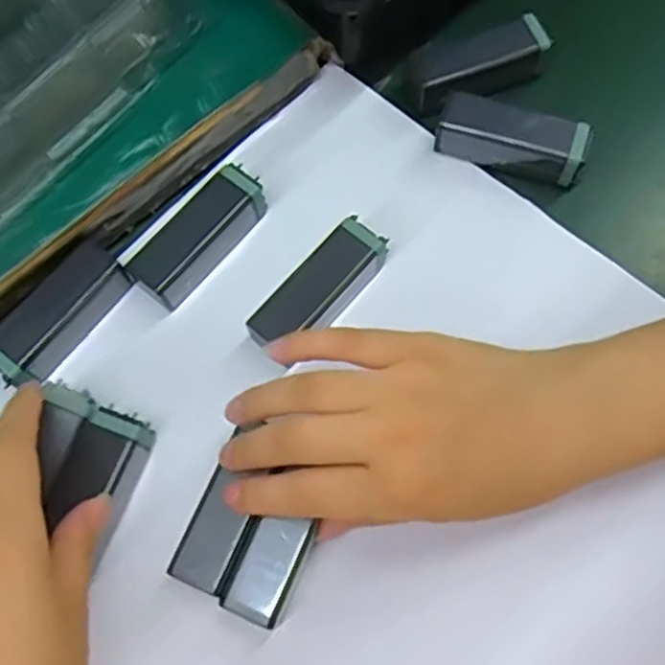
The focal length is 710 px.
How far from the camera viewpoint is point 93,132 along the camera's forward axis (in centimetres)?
35.5

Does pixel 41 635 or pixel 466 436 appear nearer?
pixel 41 635

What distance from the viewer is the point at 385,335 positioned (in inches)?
11.27

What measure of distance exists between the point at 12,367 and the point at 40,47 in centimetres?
18.8

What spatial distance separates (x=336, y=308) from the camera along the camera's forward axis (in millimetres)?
342

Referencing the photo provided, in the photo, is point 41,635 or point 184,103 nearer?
point 41,635

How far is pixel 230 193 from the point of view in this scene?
35.5cm

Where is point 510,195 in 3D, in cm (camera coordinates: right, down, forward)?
(9.3, -7.1, 37.1)

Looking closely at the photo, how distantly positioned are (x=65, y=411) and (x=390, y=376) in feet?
0.495

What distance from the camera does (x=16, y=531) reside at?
0.798 feet

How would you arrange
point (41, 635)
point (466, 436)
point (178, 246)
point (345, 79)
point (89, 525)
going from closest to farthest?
1. point (41, 635)
2. point (466, 436)
3. point (89, 525)
4. point (178, 246)
5. point (345, 79)

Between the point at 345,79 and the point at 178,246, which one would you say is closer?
the point at 178,246

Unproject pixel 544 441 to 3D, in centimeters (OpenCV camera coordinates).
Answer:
(8.1, 4.1, 26.9)

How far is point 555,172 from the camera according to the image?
1.188ft

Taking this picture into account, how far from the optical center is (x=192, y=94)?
1.247ft

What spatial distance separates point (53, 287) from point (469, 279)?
0.695ft

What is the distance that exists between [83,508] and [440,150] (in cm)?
25.0

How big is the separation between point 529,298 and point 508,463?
0.413 feet

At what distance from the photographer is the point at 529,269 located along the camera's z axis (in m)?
0.366

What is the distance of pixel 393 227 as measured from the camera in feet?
1.268

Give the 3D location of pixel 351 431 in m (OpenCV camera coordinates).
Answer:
(0.007, 0.038, 0.268)

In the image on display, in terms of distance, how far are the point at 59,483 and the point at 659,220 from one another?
0.357 metres

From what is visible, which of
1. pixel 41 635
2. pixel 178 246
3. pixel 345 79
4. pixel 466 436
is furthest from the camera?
pixel 345 79
